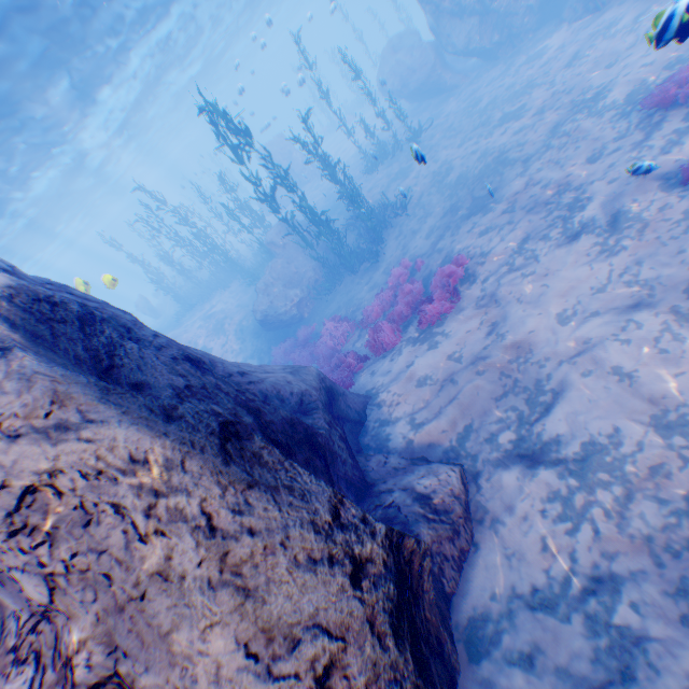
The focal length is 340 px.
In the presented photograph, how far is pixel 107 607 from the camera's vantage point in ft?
7.53

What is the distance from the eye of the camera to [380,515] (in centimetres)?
483

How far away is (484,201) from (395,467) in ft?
30.7

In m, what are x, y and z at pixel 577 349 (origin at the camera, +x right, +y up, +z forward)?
(4.07, -0.08, 6.02)

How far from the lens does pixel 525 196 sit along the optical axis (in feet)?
32.0

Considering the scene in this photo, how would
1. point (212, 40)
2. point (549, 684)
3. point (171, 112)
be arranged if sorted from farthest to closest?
1. point (171, 112)
2. point (212, 40)
3. point (549, 684)

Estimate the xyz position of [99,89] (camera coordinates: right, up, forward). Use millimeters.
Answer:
(-14485, 15058, 20375)

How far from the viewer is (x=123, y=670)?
2.27 meters

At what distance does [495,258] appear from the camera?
29.3 feet

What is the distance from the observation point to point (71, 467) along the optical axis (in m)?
2.30

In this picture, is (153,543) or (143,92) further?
(143,92)

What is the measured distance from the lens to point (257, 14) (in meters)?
35.5

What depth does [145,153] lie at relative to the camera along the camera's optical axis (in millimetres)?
45812

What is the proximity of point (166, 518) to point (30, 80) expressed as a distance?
69.4ft

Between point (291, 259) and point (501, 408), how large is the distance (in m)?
15.0

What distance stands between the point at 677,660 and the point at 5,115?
25173mm

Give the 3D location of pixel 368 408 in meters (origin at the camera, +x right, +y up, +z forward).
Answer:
(0.56, -1.48, 7.98)

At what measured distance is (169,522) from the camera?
2334 millimetres

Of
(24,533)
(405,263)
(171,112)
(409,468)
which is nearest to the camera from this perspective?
(24,533)

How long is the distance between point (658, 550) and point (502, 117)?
1556 cm

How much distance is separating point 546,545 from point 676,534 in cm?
135

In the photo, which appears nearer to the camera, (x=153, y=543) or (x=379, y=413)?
(x=153, y=543)

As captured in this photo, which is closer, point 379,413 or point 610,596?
point 610,596
